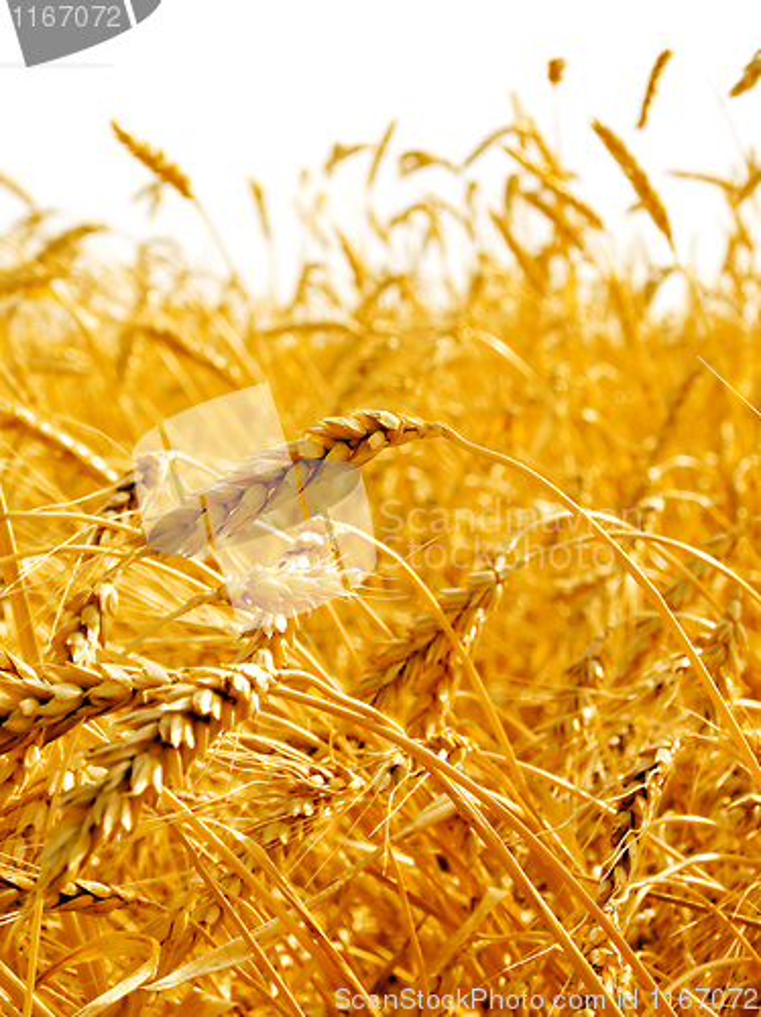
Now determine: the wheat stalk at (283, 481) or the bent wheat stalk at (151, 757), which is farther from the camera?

Probably the wheat stalk.

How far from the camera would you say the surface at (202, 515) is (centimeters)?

38.7 centimeters.

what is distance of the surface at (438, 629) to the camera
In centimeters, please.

Depth: 46.4 centimeters.

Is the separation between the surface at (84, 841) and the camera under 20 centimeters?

No.

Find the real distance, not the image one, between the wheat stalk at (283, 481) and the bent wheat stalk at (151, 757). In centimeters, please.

The distance is about 10.1 centimeters.

